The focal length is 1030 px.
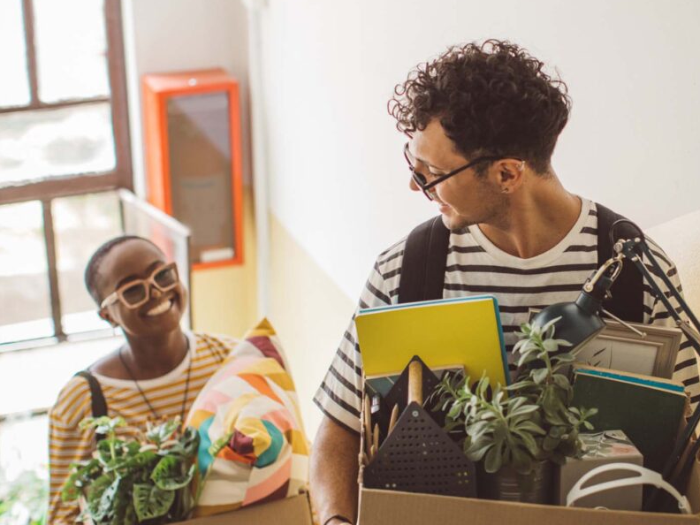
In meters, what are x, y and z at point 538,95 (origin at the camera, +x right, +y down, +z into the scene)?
(0.24, -0.22, 1.35)

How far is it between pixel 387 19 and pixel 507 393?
170 cm

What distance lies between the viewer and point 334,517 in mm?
1378

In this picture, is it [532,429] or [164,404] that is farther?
[164,404]

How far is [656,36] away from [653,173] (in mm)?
220

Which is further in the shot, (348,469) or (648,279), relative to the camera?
(348,469)

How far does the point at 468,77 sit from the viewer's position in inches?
52.4

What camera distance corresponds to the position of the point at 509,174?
137cm

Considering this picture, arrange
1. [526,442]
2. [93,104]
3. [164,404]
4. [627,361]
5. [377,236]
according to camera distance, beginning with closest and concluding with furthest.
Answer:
[526,442] → [627,361] → [164,404] → [377,236] → [93,104]

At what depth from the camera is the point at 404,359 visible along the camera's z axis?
1290 millimetres

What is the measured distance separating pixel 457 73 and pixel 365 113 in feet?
5.25

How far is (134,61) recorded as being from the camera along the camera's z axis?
4082mm

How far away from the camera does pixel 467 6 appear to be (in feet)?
7.47

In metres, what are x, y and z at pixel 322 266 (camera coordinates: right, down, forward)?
(-0.09, 0.01, 3.52)

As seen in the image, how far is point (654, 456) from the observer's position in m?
1.24

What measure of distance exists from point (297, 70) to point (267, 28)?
396mm

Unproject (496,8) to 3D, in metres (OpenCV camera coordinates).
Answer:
(0.30, -0.53, 2.16)

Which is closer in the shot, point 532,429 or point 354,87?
point 532,429

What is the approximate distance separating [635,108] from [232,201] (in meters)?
2.60

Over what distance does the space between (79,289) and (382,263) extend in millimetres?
3102

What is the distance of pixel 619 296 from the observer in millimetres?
1349

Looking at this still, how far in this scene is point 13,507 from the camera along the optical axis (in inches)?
163

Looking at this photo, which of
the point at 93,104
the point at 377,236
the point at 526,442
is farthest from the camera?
the point at 93,104
